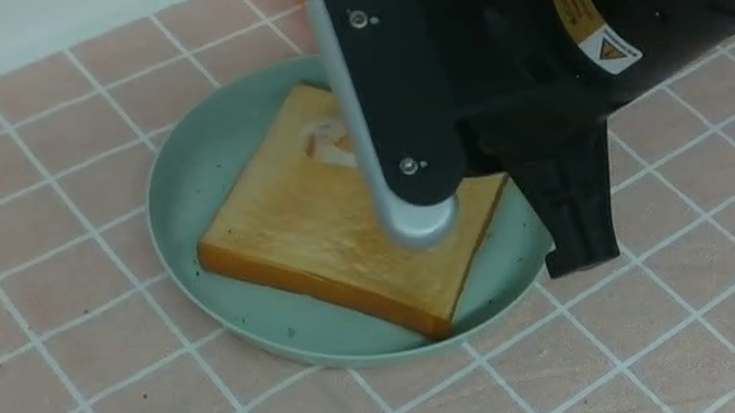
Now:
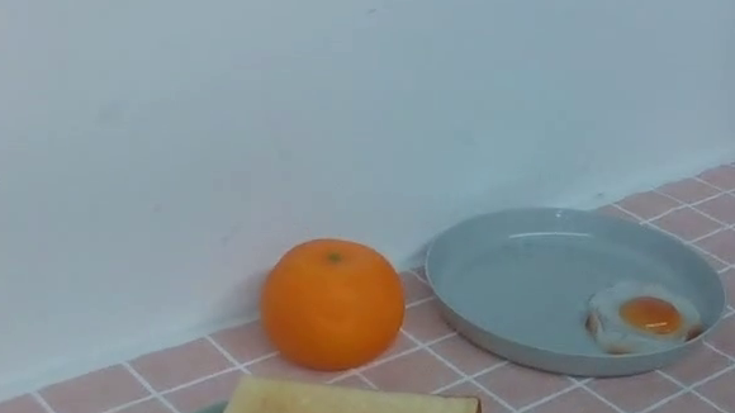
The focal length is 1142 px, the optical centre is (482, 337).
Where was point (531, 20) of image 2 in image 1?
out of view
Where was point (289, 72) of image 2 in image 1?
out of view
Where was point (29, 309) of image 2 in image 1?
out of view
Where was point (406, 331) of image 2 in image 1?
out of view
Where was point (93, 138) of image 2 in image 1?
out of view
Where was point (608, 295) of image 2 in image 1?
out of view
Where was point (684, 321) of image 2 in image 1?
out of view
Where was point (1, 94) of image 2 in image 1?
out of view
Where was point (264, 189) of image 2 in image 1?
out of view
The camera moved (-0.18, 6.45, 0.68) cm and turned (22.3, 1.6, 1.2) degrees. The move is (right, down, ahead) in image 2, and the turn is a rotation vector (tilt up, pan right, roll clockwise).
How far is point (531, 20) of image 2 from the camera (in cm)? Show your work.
In image 1: out of view, so can't triangulate
Depth by eye ≈ 73.8 cm
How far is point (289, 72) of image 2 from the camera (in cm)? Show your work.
In image 1: out of view, so can't triangulate
Depth by eye ≈ 63.0 cm
